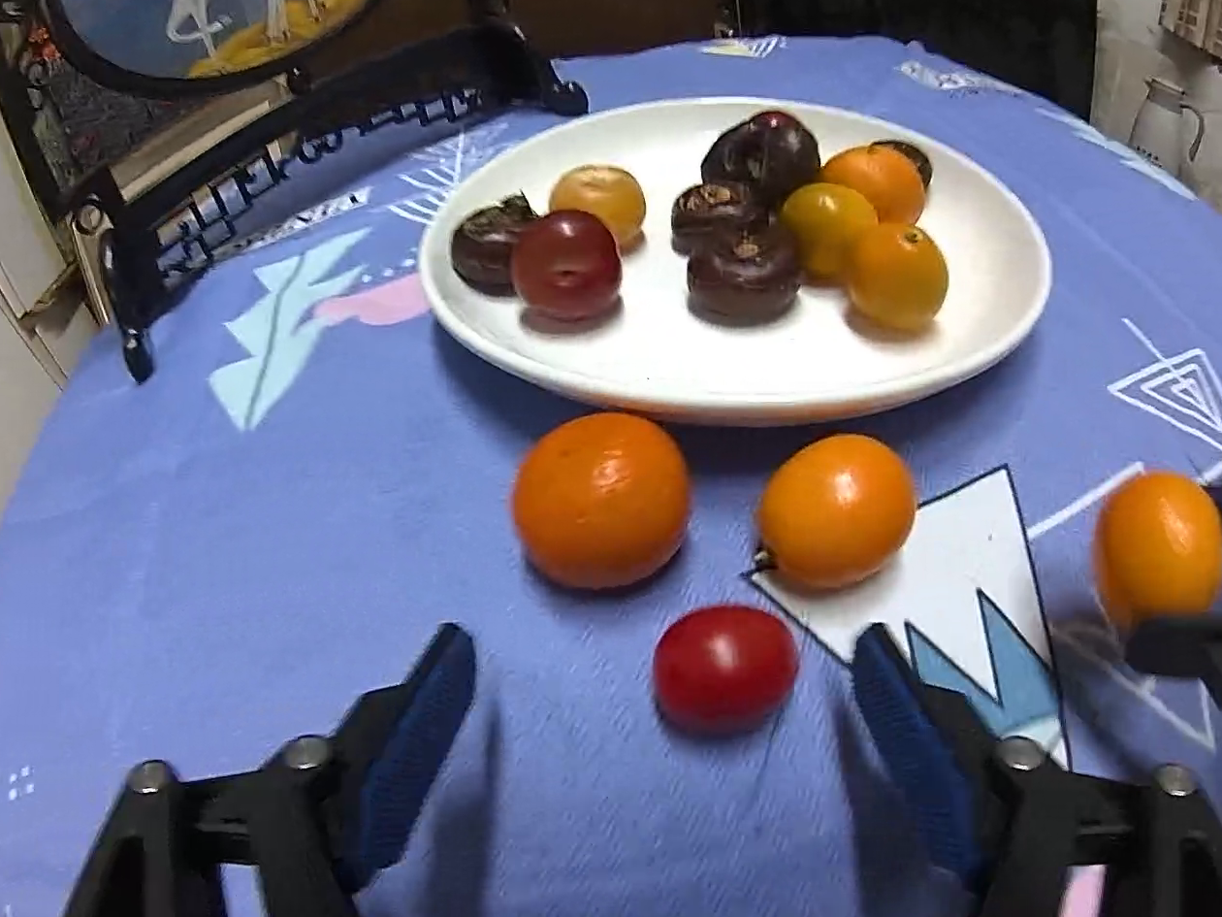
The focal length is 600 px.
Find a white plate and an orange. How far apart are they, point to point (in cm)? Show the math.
White plate: at (807, 365), depth ≈ 18.9 cm
Orange: at (602, 492), depth ≈ 13.3 cm
Gap across the image ≈ 7.3 cm
Depth gap = 18.9 - 13.3 = 5.6 cm
Straight-line distance = √(gap across the image² + depth gap²) = √(7.3² + 5.6²) = 9.2 cm
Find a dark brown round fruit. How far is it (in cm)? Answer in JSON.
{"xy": [743, 278], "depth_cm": 19.1}
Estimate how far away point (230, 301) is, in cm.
29.0
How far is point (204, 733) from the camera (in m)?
0.131
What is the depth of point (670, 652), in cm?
12.1
